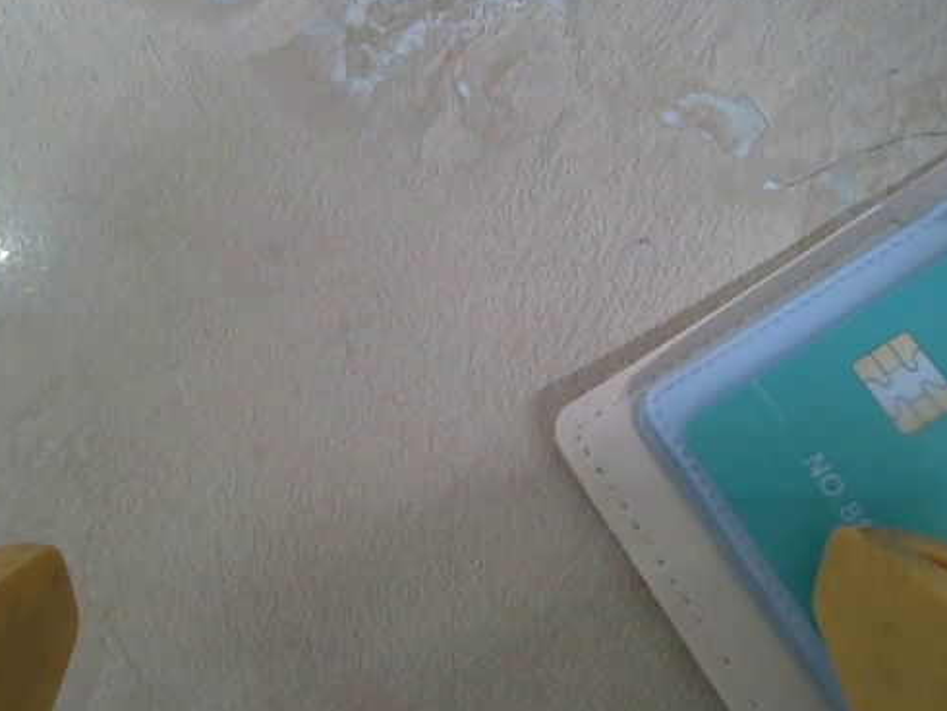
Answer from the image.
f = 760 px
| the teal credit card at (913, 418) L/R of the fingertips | right |
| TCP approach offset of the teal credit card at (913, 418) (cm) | 1.2 |
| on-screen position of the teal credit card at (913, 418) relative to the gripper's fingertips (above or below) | above |
